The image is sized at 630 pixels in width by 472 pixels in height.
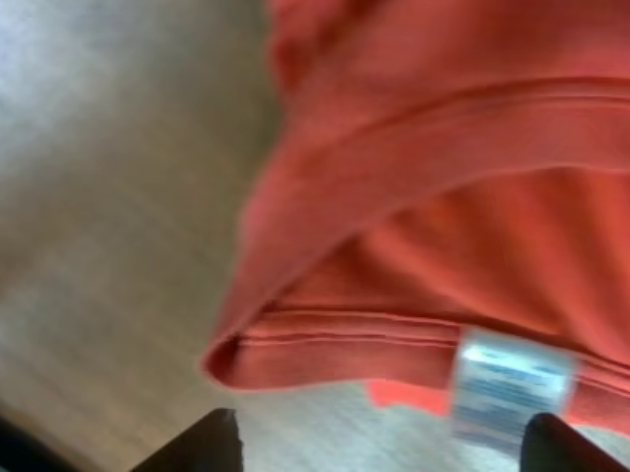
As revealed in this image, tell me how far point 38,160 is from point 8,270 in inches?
2.85

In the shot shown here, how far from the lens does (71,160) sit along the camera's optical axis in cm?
24.5

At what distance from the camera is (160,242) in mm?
250

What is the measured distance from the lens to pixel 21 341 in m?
0.31

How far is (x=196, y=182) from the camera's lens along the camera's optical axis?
0.754 feet

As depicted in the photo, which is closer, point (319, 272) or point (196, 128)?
point (319, 272)

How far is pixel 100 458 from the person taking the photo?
33.6 cm

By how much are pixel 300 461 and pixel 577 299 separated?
0.19 metres

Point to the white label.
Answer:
(509, 385)

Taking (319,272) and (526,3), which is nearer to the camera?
(526,3)

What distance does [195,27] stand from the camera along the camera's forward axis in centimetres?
20.1

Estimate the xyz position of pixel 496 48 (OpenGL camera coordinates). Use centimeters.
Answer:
(5.0, 5.2, -13.7)

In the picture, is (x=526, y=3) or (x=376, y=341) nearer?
(x=526, y=3)

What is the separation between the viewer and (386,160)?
0.488ft

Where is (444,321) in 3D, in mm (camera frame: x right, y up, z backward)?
(44, -29, -169)

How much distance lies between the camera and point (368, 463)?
272 mm

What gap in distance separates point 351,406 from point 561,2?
0.20m

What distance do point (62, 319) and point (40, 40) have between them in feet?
0.47
